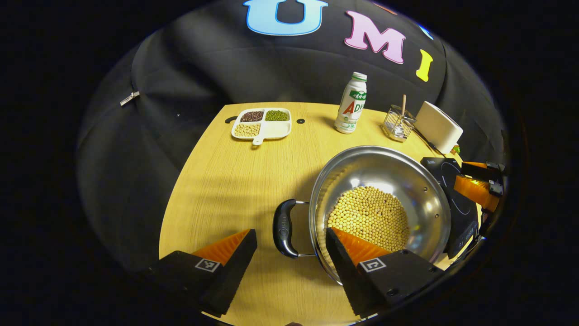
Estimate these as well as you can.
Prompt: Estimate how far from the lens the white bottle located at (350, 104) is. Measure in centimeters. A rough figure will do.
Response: 31 centimeters

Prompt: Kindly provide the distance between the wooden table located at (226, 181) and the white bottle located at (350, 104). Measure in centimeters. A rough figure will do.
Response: 35 centimeters

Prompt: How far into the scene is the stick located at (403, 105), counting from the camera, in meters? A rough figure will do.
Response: 0.34 meters

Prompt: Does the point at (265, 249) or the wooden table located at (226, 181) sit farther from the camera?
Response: the wooden table located at (226, 181)

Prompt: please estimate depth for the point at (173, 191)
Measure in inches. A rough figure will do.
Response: 9 inches

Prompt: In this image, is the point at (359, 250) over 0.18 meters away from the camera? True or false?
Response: false

